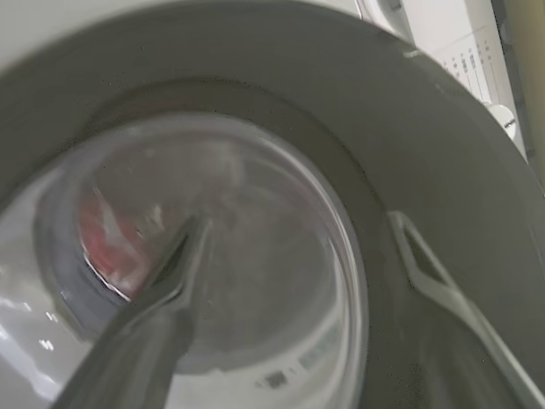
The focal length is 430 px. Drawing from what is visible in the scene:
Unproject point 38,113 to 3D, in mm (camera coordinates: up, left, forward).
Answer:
(79, 201, 381)

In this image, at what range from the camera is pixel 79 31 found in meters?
0.36

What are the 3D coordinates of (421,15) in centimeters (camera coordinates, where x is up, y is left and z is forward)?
(17.3, -13.6, 37.4)

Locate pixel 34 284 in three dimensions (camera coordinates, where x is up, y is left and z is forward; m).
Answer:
(-0.085, 0.253, 0.488)

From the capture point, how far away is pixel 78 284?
20.08 inches

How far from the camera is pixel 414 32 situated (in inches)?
14.62

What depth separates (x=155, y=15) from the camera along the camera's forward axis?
0.35 m

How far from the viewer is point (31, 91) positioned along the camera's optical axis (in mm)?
374

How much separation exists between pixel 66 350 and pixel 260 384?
229 millimetres

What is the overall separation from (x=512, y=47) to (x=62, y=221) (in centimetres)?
50.8

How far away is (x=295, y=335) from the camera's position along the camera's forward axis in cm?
53.4

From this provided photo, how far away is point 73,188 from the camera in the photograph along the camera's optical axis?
463 millimetres

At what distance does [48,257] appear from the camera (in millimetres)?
486

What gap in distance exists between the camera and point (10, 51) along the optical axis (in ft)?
1.23
